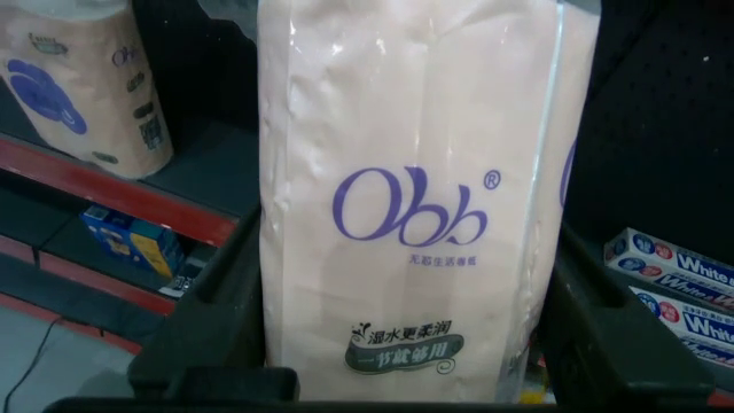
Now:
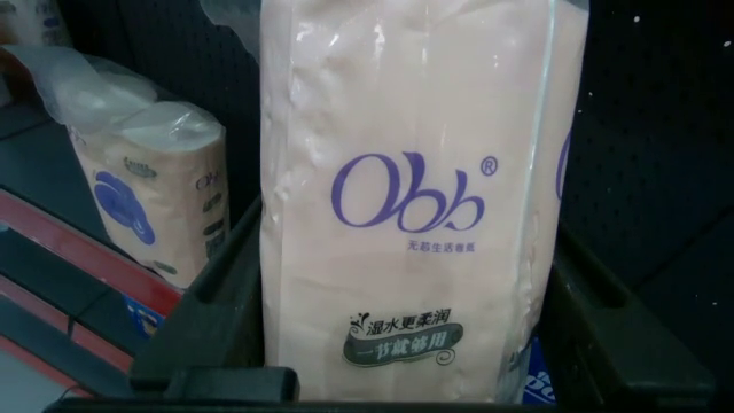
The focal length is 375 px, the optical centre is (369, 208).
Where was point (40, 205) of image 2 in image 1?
out of view
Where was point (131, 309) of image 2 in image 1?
[93, 229]
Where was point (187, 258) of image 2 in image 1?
[124, 144]
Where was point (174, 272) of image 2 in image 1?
[115, 161]
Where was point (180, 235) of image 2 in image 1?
[110, 118]
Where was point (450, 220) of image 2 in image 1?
moved
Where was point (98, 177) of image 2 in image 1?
[10, 67]
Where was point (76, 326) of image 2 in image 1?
[42, 255]
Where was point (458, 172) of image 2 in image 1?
moved
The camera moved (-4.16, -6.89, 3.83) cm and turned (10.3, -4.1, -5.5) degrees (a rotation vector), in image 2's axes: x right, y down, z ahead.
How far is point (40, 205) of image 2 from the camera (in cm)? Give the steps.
Same point in image 1: out of view, so can't triangulate
Depth by eye ~ 46.5 cm
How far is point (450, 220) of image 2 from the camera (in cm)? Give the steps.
Same point in image 1: it moved, so can't triangulate
Depth by eye ~ 7.3 cm
